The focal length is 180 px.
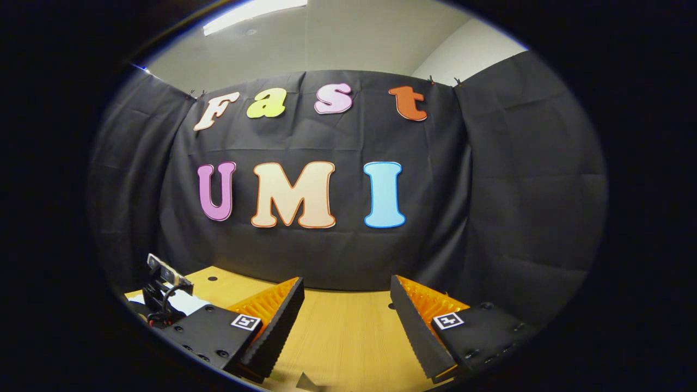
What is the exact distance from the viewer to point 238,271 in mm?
679

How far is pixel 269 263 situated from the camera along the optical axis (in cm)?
68.8

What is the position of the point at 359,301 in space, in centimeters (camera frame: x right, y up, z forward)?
(4.5, -48.9, 62.3)

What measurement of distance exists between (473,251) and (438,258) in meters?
0.195

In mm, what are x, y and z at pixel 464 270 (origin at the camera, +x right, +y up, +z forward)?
(616, -425, 703)

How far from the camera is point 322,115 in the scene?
741 millimetres

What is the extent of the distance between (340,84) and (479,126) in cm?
78.8

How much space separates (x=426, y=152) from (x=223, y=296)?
117.1 cm

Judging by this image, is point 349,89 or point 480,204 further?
point 349,89

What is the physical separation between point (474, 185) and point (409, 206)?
0.387 m

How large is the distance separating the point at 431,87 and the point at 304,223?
1.143 m

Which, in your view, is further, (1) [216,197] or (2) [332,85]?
(2) [332,85]

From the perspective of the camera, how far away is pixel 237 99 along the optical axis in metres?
0.713

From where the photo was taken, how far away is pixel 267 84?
734 mm

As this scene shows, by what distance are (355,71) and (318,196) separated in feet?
2.870

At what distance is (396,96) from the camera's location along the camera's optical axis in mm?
754

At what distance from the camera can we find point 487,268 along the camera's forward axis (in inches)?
22.31

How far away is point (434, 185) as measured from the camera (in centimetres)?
72.1

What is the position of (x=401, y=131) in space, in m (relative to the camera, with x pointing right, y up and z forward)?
(0.249, 0.375, 0.747)

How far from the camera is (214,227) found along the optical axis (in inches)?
25.86
